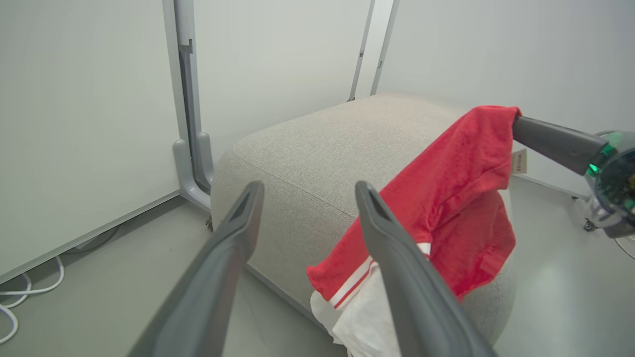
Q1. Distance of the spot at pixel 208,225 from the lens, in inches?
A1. 29.1 inches

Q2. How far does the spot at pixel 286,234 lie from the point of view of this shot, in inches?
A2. 16.0 inches

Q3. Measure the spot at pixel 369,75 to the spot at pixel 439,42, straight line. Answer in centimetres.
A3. 42.1 centimetres

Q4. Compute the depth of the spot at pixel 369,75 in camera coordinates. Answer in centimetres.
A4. 151.3 centimetres

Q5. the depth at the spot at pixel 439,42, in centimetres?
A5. 122.1 centimetres

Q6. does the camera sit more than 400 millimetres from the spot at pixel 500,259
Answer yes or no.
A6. No

